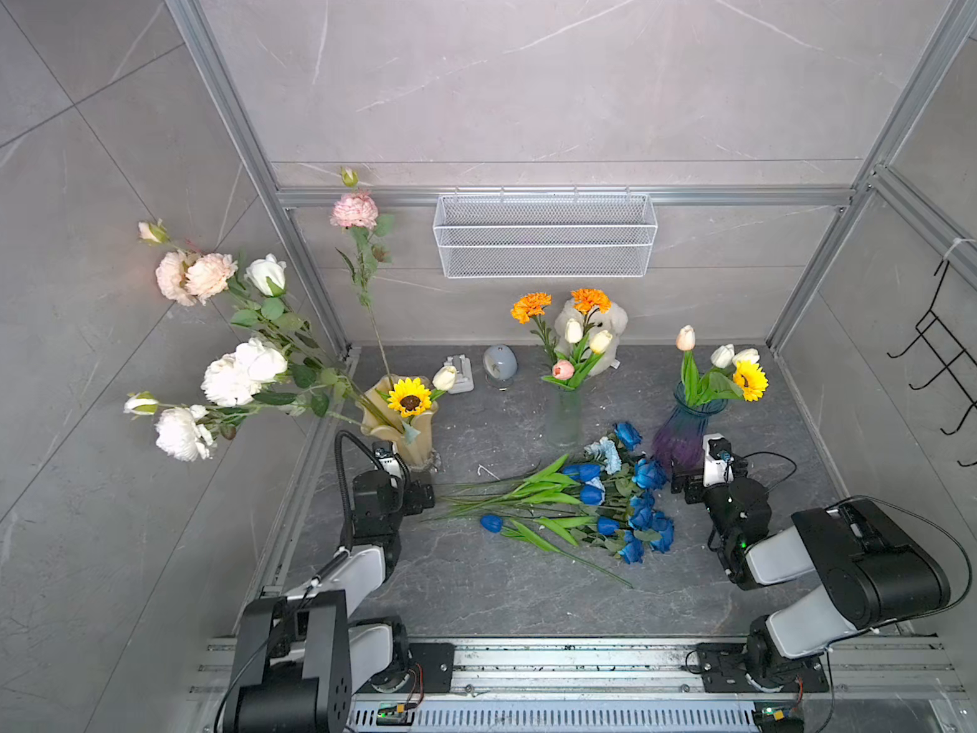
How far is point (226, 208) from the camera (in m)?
0.826
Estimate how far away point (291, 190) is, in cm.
93.3
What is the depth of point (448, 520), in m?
0.918
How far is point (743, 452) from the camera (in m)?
1.022
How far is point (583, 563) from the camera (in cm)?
86.4
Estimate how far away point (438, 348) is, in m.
1.234
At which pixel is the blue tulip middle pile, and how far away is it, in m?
(605, 525), 0.865 m
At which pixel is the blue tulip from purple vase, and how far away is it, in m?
(551, 488), 0.878 m
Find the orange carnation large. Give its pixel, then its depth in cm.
(586, 300), 82.9 cm
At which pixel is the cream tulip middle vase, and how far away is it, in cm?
(573, 332), 83.0 cm
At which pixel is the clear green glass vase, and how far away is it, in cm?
(565, 406), 94.2 cm
